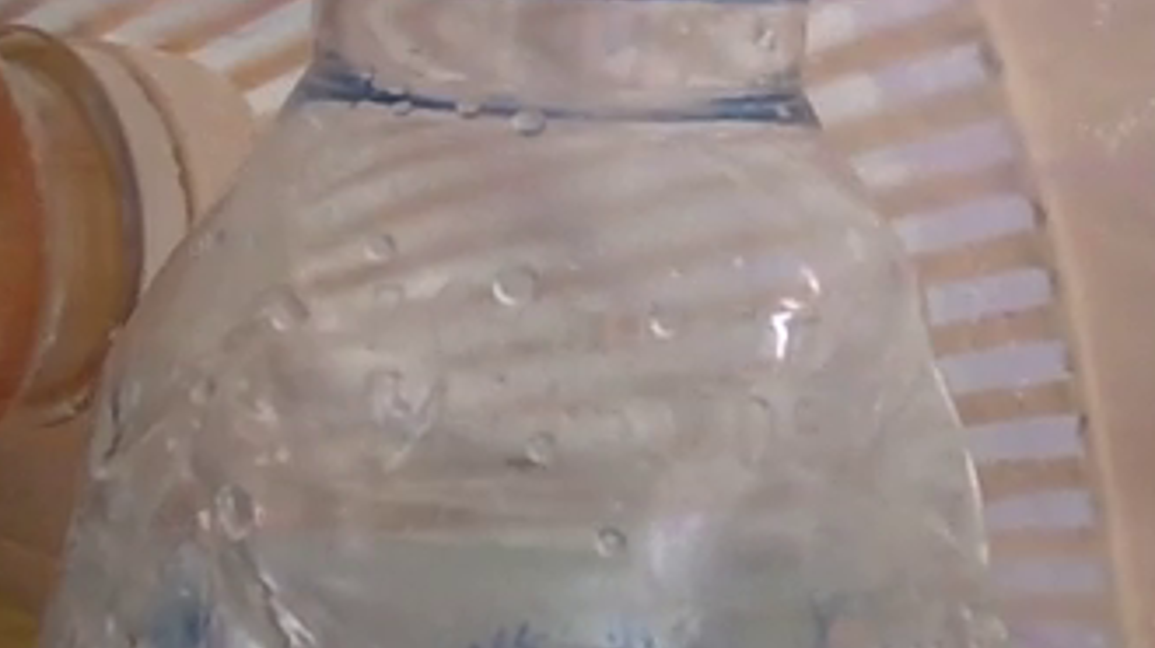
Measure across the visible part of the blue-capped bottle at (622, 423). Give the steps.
Actual span ≈ 4.7 cm
Endpoints: (103, 423), (957, 423)
Apparent span = 957 - 103 = 854 px
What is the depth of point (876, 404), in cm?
7.3
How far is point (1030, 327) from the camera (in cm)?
10.4
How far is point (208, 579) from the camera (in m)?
0.068
